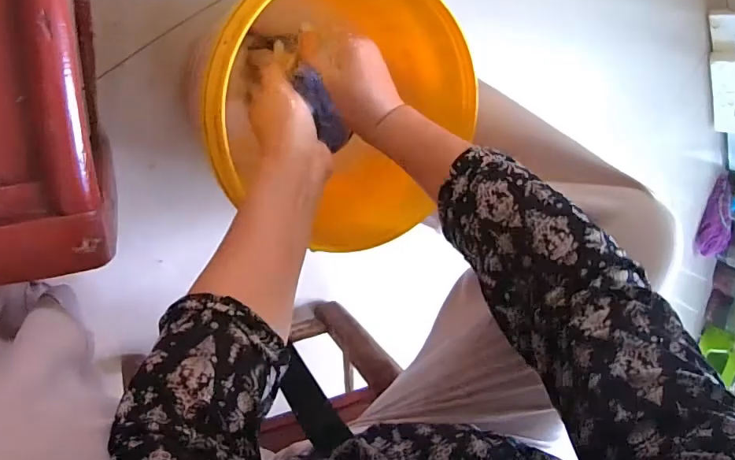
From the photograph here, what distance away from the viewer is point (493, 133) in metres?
0.471

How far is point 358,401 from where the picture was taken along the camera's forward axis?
0.565 metres

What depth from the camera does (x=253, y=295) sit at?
0.325 metres

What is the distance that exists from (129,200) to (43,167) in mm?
336

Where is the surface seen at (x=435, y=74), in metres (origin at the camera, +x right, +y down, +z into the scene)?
(0.079, -0.164, 0.507)

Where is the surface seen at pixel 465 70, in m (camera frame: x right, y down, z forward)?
(0.104, -0.155, 0.466)

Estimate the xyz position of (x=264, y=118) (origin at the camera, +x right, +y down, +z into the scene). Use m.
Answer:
(-0.084, -0.092, 0.385)

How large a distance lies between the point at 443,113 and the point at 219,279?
317 millimetres

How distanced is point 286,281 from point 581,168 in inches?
11.47

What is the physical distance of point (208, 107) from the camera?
0.366m

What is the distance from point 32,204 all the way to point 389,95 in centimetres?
30.6

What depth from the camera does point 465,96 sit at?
0.479 metres

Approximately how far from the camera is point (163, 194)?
613mm

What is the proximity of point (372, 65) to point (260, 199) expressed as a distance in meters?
0.152

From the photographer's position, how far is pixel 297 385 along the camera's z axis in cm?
41.3

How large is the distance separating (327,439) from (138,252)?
405 millimetres

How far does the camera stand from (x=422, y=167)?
39.2 cm

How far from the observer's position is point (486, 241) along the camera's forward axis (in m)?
0.352
